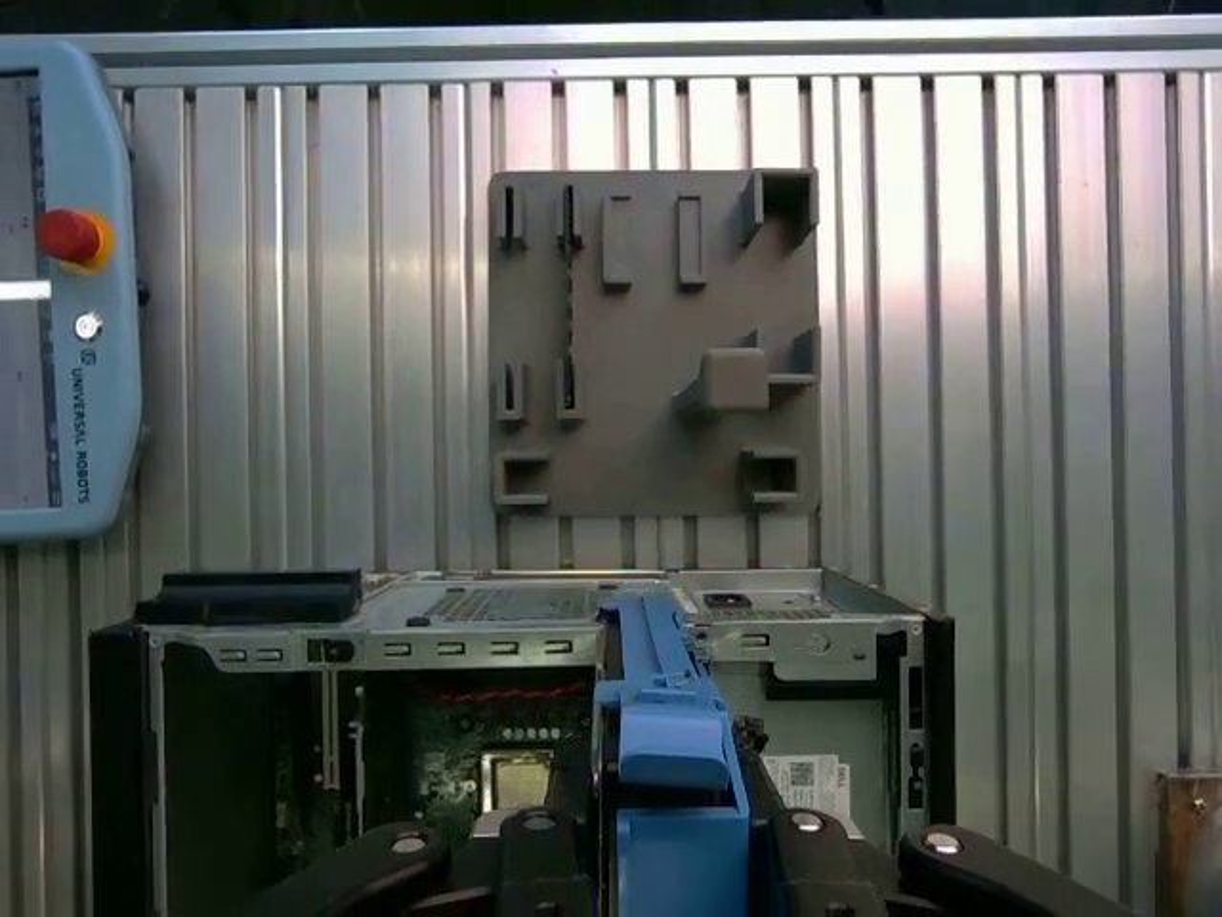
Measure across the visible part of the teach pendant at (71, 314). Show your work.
Physical size: about 28.9 cm
Edges: (71, 44), (71, 537)
Size in the image = 537 - 44 = 493 px
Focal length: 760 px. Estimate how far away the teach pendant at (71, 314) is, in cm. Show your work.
Depth = focal length * physical size / size in the image = 760 * 28.9 / 493 = 44.6 cm
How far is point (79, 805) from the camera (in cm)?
48.1
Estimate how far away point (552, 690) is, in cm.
46.3
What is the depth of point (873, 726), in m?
0.33
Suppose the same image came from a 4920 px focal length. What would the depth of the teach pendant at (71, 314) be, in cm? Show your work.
Depth = focal length * physical size / size in the image = 4920 * 28.9 / 493 = 288.4 cm
